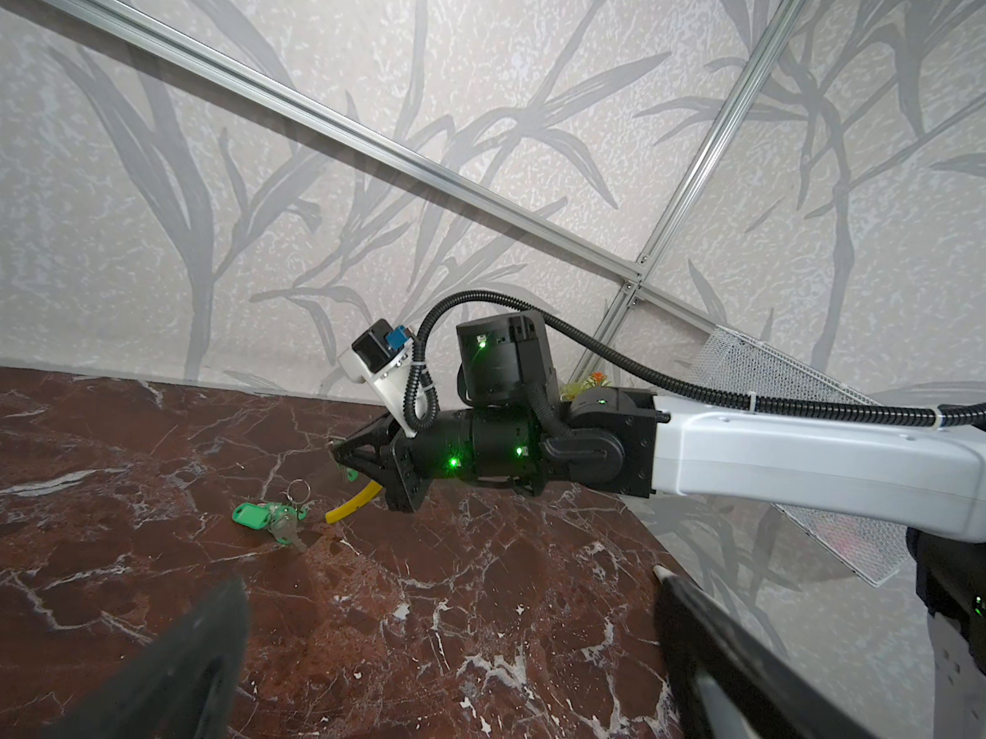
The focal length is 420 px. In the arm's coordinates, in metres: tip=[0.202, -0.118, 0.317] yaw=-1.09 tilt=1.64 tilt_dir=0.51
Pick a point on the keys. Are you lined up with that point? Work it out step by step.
Keys: pixel (267, 515)
Going straight down, the gripper lands: below the picture
Error right in the picture: about -0.088 m
Error up in the picture: about 0.309 m
Picture right, in the arm's axes = (cos(yaw), sin(yaw)) = (cos(-1.09), sin(-1.09)) = (0.462, -0.887)
Picture up, in the arm's axes = (-sin(yaw), cos(yaw)) = (0.887, 0.462)
Move = error right * picture right + error up * picture up = -0.088 * (0.462, -0.887) + 0.309 * (0.887, 0.462) = (0.233, 0.221) m
Goal = tip + move = (0.202, -0.118) + (0.233, 0.221) = (0.435, 0.103) m
Distance to move = sqrt(0.233^2 + 0.221^2) = 0.321 m
Lined up (within 0.02 m)? 0.321 >= 0.02, so no
